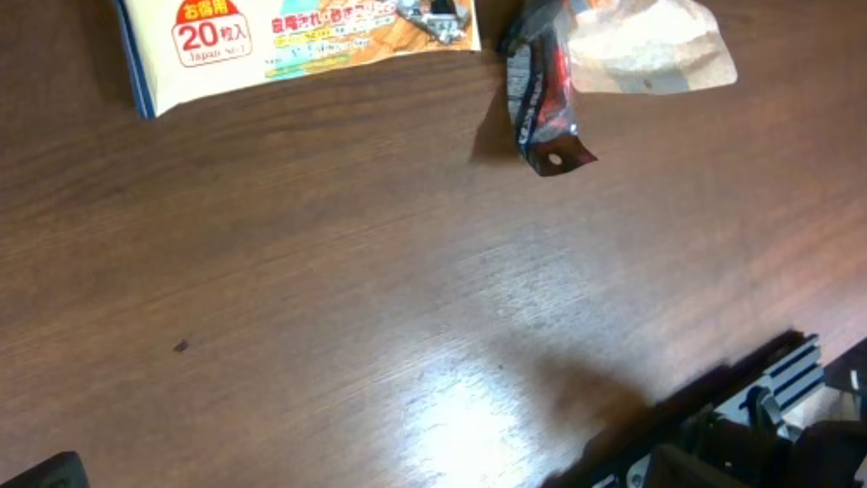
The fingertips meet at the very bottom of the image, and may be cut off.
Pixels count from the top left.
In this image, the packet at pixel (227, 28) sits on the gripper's left.
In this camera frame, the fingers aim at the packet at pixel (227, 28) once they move up.
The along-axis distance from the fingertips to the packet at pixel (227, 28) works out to 9.8 inches.
